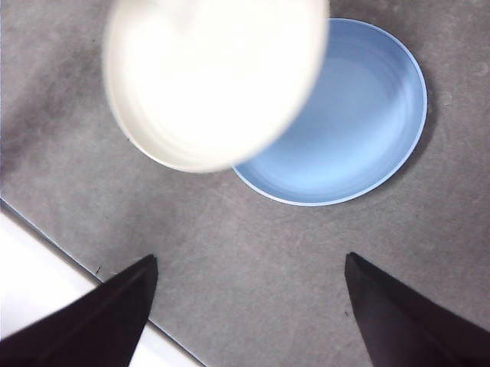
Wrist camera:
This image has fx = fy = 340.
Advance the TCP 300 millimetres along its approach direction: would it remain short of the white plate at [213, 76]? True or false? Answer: false
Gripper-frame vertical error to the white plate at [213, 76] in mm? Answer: up 50 millimetres
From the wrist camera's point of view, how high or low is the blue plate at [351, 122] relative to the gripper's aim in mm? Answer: up 3 millimetres
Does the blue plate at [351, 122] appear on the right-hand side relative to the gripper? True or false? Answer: true
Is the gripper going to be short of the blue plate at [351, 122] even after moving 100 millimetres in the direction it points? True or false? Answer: true
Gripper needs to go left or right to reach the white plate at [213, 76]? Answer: left
